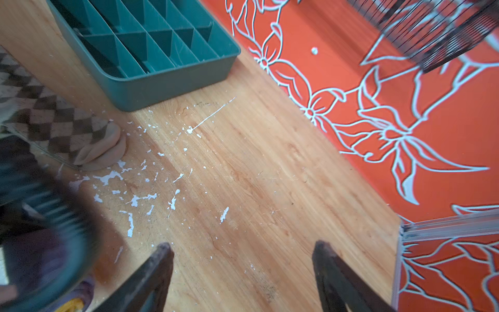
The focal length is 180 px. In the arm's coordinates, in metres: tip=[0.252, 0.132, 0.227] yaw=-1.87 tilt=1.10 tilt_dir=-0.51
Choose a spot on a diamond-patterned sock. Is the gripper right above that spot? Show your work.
Diamond-patterned sock: pixel (59, 124)
Spot straight below the gripper: (186, 267)
Gap right in the picture ≈ -0.221 m
Gap up in the picture ≈ 0.174 m
Picture right, in the arm's axes = (cos(yaw), sin(yaw)) = (cos(-1.87), sin(-1.87)) = (-0.295, -0.956)
Picture up, in the arm's axes = (-sin(yaw), cos(yaw)) = (0.956, -0.295)
Move = gap right · picture right + gap up · picture up = -0.221 · (-0.295, -0.956) + 0.174 · (0.956, -0.295) = (0.232, 0.160) m
Goal = tip + move = (0.252, 0.132) + (0.232, 0.160) = (0.484, 0.292) m
Distance to move = √(0.232² + 0.160²) = 0.282 m
Lined up (within 0.02 m)? 0.282 ≥ 0.02, so no
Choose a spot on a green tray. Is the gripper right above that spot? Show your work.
Green tray: pixel (173, 80)
Spot straight below the gripper: (186, 267)
Gap right in the picture ≈ -0.082 m
Gap up in the picture ≈ 0.287 m
Picture right, in the arm's axes = (cos(yaw), sin(yaw)) = (cos(-1.87), sin(-1.87)) = (-0.295, -0.956)
Picture up, in the arm's axes = (-sin(yaw), cos(yaw)) = (0.956, -0.295)
Move = gap right · picture right + gap up · picture up = -0.082 · (-0.295, -0.956) + 0.287 · (0.956, -0.295) = (0.299, -0.006) m
Goal = tip + move = (0.252, 0.132) + (0.299, -0.006) = (0.551, 0.126) m
Distance to move = √(0.299² + (-0.006)²) = 0.299 m
Lined up (within 0.02 m)? 0.299 ≥ 0.02, so no
